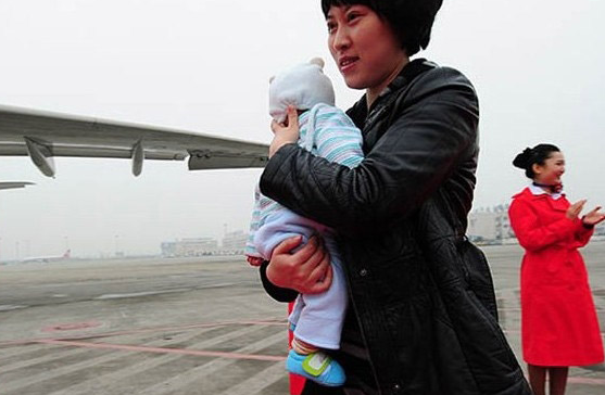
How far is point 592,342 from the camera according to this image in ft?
10.8

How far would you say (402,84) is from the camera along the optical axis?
3.64ft

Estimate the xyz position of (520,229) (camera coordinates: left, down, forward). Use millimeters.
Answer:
(-1536, 228, 3498)

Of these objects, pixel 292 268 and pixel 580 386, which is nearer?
pixel 292 268

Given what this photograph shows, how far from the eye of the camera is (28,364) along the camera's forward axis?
522 centimetres

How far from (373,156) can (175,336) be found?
620 cm

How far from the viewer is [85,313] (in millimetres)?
9309

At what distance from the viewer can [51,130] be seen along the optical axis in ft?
35.3

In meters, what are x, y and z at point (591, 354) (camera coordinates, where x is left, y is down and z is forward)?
(-1.93, 1.05, 3.28)

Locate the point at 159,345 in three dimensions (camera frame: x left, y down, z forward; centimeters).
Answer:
(176, 183, 600)

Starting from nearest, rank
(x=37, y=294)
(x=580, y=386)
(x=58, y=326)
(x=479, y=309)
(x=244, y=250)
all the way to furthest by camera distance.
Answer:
(x=479, y=309) < (x=244, y=250) < (x=580, y=386) < (x=58, y=326) < (x=37, y=294)

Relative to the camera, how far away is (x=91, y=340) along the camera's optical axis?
21.3 feet

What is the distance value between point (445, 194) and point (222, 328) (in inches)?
257

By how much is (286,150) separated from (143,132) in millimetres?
10997

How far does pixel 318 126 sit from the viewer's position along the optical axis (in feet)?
3.63

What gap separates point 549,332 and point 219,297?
8.75 metres

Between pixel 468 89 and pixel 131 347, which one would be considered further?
pixel 131 347

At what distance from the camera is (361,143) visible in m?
1.08

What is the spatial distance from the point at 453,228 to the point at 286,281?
374 mm

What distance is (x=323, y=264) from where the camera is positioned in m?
1.04

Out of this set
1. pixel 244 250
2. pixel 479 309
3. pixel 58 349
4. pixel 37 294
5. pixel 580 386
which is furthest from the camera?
pixel 37 294

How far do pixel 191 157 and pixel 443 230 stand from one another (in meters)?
13.6
